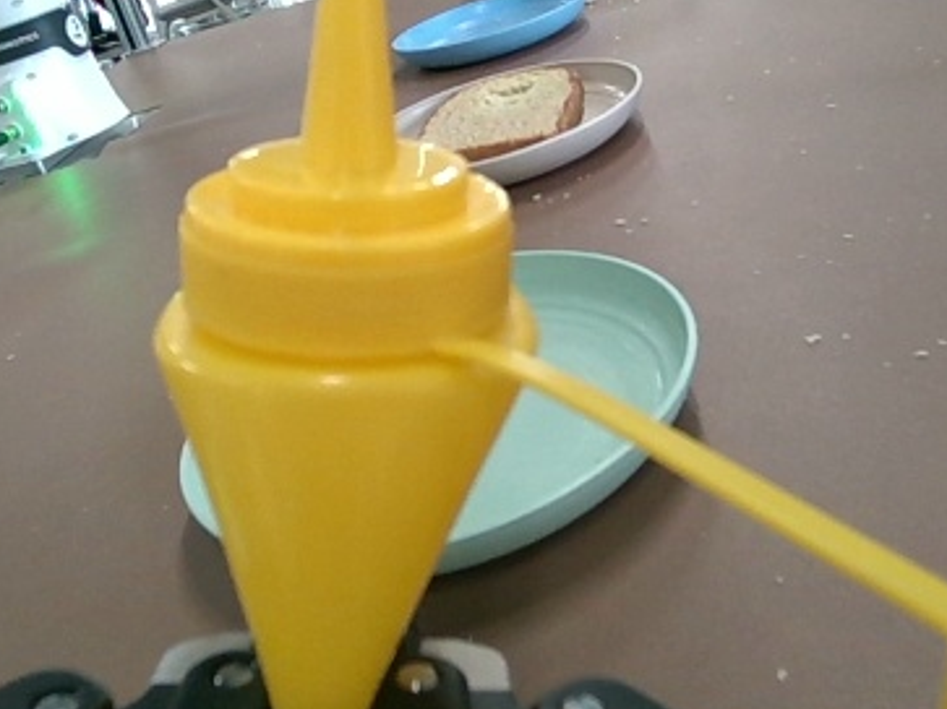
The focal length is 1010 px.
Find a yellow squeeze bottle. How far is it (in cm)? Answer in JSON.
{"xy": [345, 251], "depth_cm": 10.2}
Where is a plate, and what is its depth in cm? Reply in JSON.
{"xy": [616, 324], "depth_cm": 41.0}
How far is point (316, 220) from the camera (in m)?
0.104
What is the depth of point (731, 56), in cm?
73.3
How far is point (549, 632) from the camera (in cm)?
28.4
